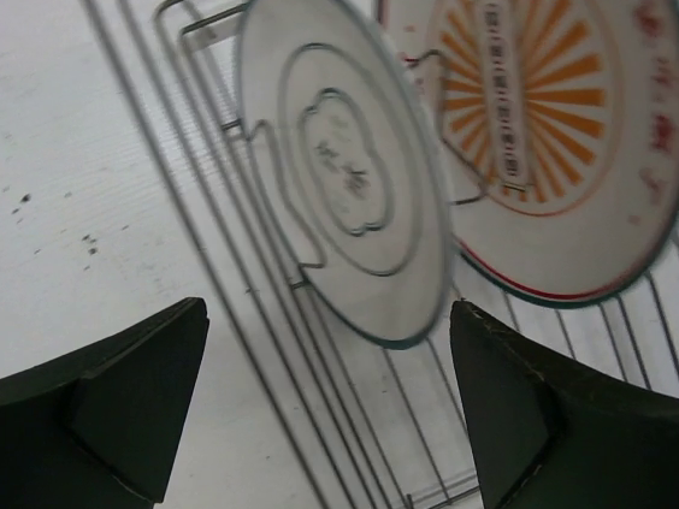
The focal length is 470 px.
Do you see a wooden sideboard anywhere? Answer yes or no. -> No.
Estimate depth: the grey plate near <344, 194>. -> Approx. 24.1 cm.
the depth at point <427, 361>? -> Approx. 34.5 cm.
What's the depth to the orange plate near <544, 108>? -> Approx. 20.5 cm.
